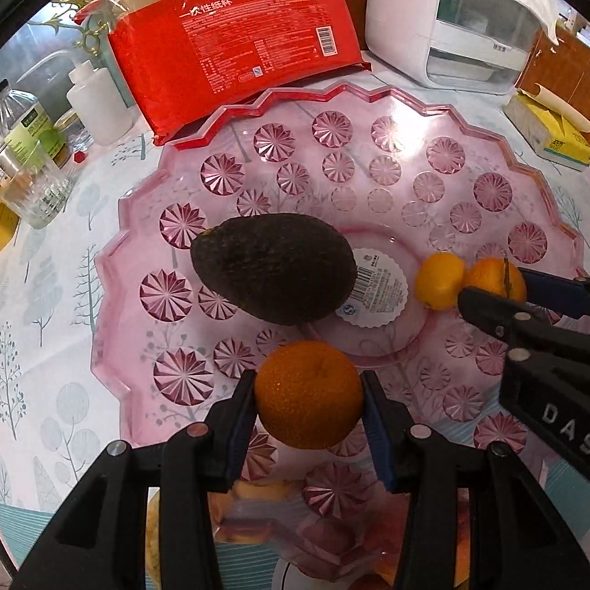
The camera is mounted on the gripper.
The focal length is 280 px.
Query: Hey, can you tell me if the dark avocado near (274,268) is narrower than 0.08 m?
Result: yes
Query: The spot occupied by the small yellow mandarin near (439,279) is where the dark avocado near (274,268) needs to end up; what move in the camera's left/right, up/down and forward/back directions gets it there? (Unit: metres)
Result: 0.086 m right, then 0.001 m down, then 0.026 m forward
